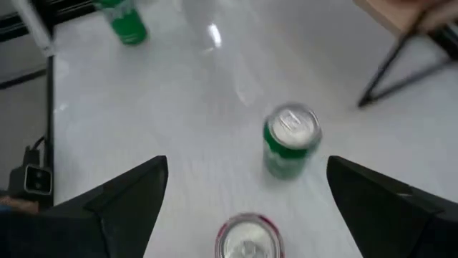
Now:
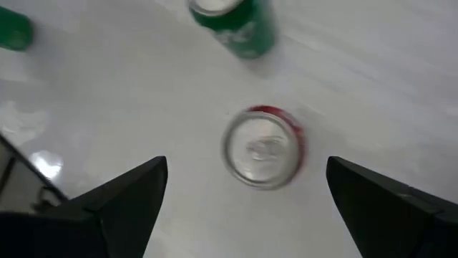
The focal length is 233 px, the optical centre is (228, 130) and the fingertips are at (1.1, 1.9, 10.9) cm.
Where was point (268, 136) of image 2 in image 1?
[259, 242]
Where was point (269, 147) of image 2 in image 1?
[257, 252]
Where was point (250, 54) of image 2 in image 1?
[276, 173]
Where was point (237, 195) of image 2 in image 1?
out of view
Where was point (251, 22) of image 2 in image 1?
[295, 162]
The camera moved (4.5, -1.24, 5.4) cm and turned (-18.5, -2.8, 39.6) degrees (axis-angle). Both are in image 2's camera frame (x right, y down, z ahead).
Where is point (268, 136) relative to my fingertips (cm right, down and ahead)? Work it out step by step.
Same point in image 1: (259, 242)
Lens distortion: small
Without the rotation = (259, 242) rotated by (18.5, 2.8, -39.6) degrees = (304, 121)
Shift in x = 304 - 268 = 36 px
Pixels from centre = 304 - 228 = 76 px
Depth = (focal length * move right - pixels from centre * move ahead) / shift = (233 * 4.5 - 76 * 5.4) / 36 = (1048.5 - 410.4) / 36 = 638.1 / 36 = 17.7 cm
Right of the camera = (x - centre x) * depth / focal length = (268 - 228) * 17.7 / 233 = 3.0 cm
Down from the camera = (y - centre y) * depth / focal length = (136 - 130) * 17.7 / 233 = 0.5 cm
Offset = (right, down, depth) - fingertips = (3.0, 0.5, 17.7) - (1.1, 1.9, 10.9) = (1.9, -1.4, 6.8) cm
Is that point where the fingertips would close? no
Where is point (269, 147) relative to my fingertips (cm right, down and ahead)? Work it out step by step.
Same point in image 1: (257, 252)
Lens distortion: small
Without the rotation = (257, 252) rotated by (18.5, 2.8, -39.6) degrees = (307, 129)
Shift in x = 307 - 269 = 38 px
Pixels from centre = 307 - 228 = 79 px
Depth = (focal length * move right - pixels from centre * move ahead) / shift = (233 * 4.5 - 79 * 5.4) / 38 = (1048.5 - 426.6) / 38 = 621.9 / 38 = 16.4 cm
Right of the camera = (x - centre x) * depth / focal length = (269 - 228) * 16.4 / 233 = 2.9 cm
Down from the camera = (y - centre y) * depth / focal length = (147 - 130) * 16.4 / 233 = 1.2 cm
Offset = (right, down, depth) - fingertips = (2.9, 1.2, 16.4) - (1.1, 1.9, 10.9) = (1.8, -0.7, 5.5) cm
Is that point where the fingertips would close? no
